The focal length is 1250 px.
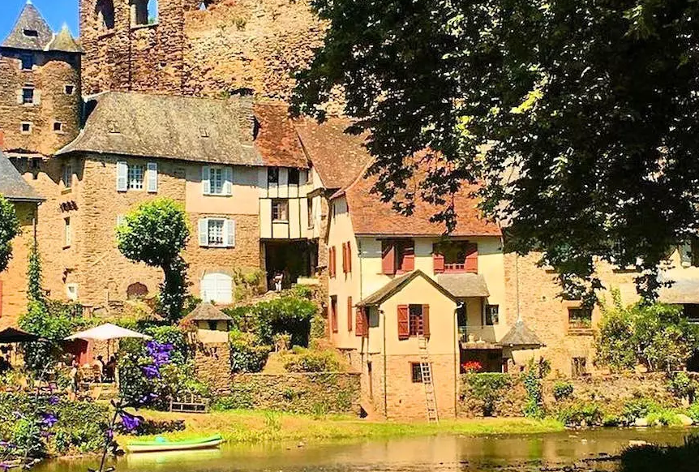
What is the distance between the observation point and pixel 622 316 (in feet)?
131

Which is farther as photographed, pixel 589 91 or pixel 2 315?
pixel 2 315

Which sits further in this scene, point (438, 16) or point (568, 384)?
point (568, 384)

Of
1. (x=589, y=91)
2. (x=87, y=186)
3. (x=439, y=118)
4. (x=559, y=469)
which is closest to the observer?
(x=589, y=91)

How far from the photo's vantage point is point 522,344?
130 feet

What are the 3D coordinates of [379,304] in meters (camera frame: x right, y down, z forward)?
(0.90, 2.08, 37.87)

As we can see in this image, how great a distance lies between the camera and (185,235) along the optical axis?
41936mm

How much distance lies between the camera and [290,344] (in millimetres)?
42305

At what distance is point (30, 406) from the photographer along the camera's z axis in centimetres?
2993

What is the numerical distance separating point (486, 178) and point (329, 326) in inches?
1061

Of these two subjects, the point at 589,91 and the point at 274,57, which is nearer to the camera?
the point at 589,91

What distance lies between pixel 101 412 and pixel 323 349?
1169 cm

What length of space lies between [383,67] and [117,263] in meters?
31.2

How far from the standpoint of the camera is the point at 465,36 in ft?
48.4

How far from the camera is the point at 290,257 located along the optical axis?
165ft

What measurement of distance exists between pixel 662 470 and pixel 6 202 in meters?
24.0

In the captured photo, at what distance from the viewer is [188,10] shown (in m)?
61.1

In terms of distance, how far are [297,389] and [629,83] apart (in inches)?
961

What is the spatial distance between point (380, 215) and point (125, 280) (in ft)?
37.3

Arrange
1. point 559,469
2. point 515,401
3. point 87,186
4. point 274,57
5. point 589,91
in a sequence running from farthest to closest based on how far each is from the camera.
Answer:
point 274,57
point 87,186
point 515,401
point 559,469
point 589,91

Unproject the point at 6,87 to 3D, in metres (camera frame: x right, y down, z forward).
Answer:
(-13.85, -5.97, 49.91)

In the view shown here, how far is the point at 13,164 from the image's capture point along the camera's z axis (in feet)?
158

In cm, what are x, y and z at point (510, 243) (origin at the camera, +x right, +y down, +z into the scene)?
(220, 10, 1711)
